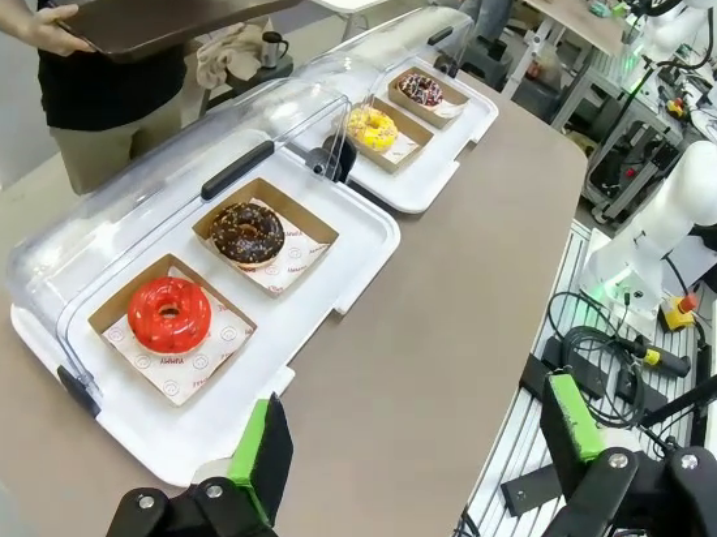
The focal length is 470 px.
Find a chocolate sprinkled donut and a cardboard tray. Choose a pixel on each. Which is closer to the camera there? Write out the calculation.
Chocolate sprinkled donut: pixel (247, 232), depth ≈ 57.5 cm
Cardboard tray: pixel (453, 95), depth ≈ 95.5 cm
Comparison: 57.5 < 95.5
Closer to the camera: chocolate sprinkled donut
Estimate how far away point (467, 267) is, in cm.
69.9
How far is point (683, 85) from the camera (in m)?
2.183
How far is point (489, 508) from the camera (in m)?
0.630
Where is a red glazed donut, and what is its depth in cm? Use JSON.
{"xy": [168, 316], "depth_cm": 49.0}
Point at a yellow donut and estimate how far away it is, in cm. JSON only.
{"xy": [370, 127], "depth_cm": 78.5}
